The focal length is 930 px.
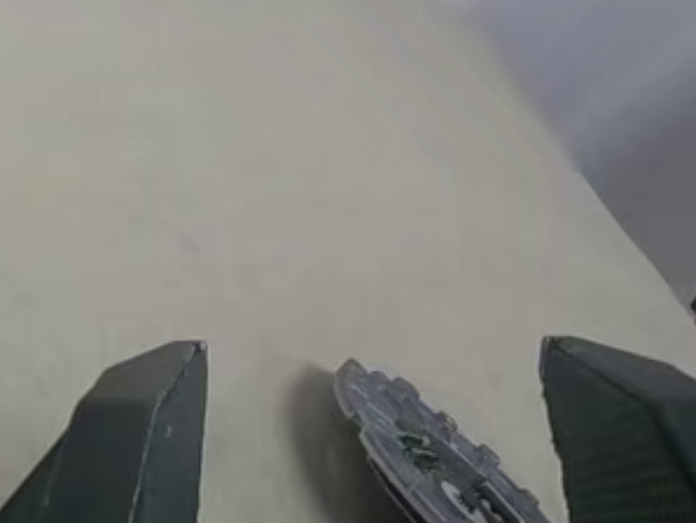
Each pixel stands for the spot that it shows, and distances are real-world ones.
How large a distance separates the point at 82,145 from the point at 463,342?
0.563 ft

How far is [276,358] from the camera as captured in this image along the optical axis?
0.244 m

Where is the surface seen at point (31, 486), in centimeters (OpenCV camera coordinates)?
(-2.5, 1.8, 7.0)

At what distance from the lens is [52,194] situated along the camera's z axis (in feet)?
0.715

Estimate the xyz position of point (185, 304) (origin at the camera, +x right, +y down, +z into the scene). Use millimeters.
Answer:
(-41, 11, 229)

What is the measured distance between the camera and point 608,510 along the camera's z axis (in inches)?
3.42

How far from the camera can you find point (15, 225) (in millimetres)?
199

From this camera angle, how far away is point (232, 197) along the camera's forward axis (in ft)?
0.950

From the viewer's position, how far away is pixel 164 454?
0.078m

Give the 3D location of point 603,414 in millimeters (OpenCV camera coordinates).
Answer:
(24, 14, 87)

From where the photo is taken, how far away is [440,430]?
9.63 inches

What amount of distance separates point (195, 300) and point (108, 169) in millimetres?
45

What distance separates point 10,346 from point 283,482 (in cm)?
7.1

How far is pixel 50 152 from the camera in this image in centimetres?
23.0

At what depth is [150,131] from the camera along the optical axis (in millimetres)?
278
